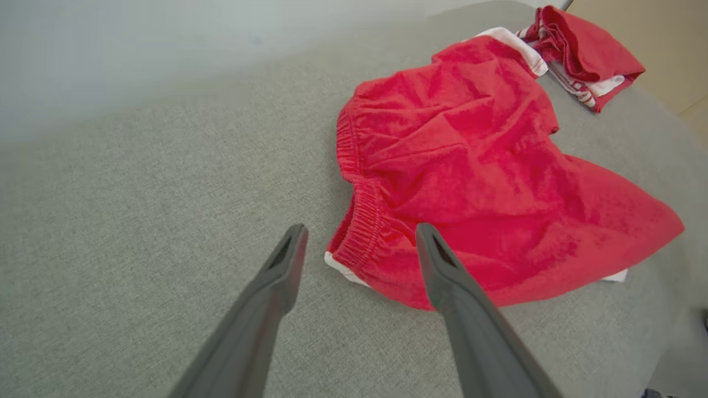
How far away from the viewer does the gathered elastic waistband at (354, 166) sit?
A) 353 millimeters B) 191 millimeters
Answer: B
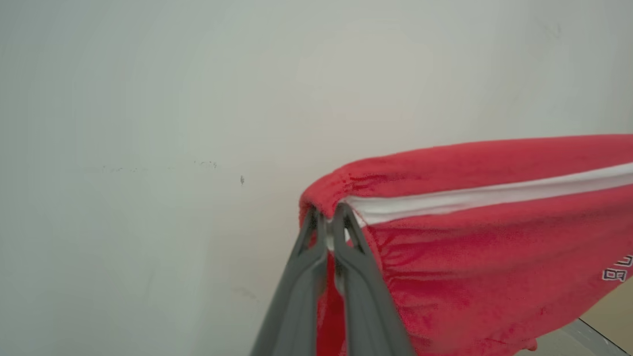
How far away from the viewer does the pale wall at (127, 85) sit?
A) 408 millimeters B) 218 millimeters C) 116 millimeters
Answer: B
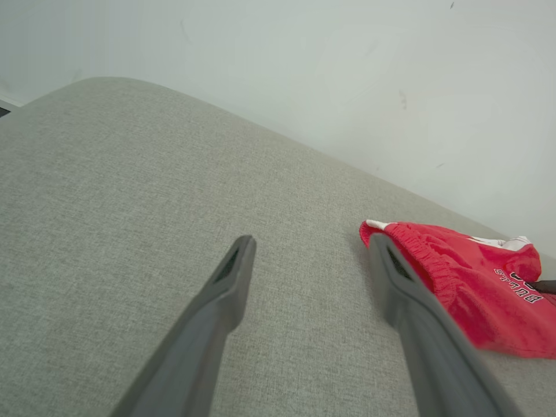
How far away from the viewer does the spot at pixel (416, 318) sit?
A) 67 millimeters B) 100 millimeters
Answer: A
